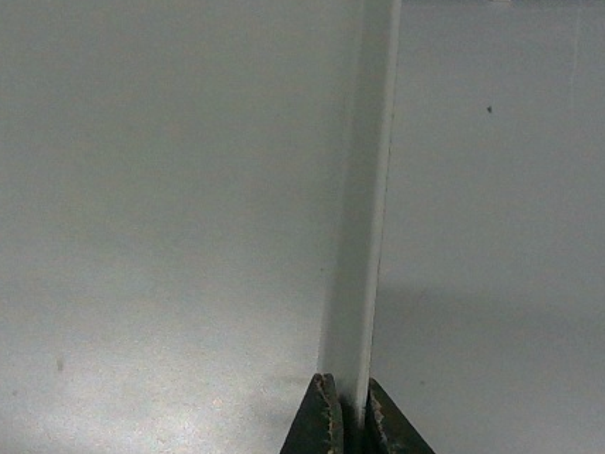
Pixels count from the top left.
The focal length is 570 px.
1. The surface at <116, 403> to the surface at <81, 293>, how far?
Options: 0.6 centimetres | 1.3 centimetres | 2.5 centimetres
2.5 centimetres
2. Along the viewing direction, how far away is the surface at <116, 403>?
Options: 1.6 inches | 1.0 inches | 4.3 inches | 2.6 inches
4.3 inches
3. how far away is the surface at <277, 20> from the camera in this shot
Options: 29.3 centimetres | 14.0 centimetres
14.0 centimetres
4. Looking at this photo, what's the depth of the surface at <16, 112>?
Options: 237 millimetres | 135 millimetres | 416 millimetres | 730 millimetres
135 millimetres
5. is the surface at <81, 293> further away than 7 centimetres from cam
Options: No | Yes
Yes
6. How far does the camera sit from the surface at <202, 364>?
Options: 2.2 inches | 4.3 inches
4.3 inches
